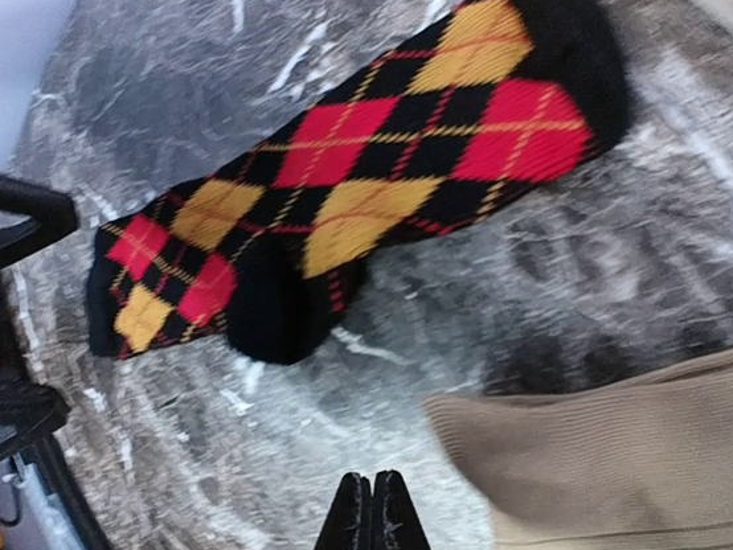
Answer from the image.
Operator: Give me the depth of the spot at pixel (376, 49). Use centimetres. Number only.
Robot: 16.4
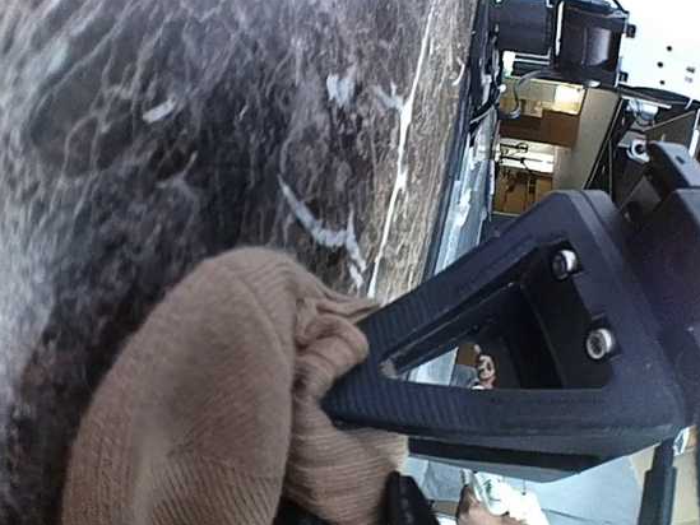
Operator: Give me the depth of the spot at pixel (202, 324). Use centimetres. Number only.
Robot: 6.0
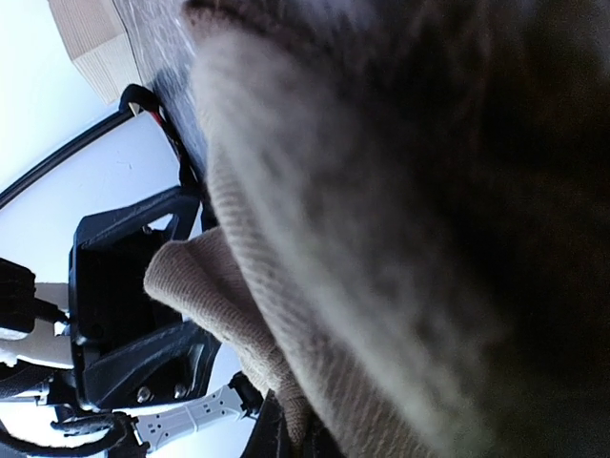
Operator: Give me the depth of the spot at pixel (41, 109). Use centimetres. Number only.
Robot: 55.9
